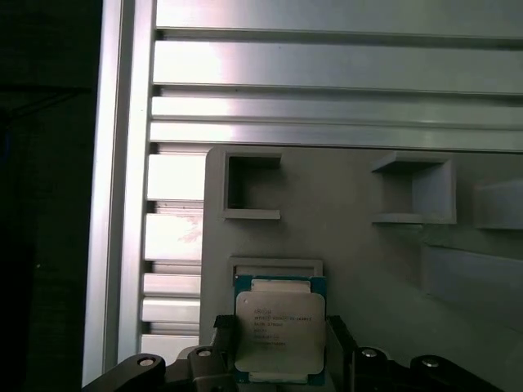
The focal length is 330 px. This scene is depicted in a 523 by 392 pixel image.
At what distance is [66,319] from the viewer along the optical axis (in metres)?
1.02

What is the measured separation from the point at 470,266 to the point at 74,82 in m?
1.25

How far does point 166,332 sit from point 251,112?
0.16m

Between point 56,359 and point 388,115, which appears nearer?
point 388,115

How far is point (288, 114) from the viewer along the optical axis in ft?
0.73

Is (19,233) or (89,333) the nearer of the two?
(89,333)

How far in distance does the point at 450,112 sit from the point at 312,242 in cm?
13.1

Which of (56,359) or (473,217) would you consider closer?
(473,217)

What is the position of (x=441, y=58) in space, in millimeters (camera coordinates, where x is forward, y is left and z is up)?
(222, -125, 97)

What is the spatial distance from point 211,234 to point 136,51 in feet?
0.45

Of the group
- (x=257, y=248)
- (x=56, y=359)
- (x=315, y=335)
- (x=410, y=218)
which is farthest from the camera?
(x=56, y=359)

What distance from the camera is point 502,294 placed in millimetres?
141

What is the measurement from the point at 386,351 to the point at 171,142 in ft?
0.65

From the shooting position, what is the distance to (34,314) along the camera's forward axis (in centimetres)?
102.5

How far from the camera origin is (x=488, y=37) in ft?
0.73

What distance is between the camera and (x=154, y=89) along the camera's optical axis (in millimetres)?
224

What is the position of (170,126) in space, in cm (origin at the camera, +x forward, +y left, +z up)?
(22.1, 6.1, 4.9)

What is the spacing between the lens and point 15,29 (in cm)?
109.9

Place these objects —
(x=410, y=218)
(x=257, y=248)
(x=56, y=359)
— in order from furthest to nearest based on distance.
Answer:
(x=56, y=359) > (x=257, y=248) > (x=410, y=218)

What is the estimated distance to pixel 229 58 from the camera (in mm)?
223

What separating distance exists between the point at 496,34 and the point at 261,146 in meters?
0.18

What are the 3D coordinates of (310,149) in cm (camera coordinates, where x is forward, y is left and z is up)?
(21.3, -3.3, 3.3)

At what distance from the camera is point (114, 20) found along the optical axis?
0.22 m
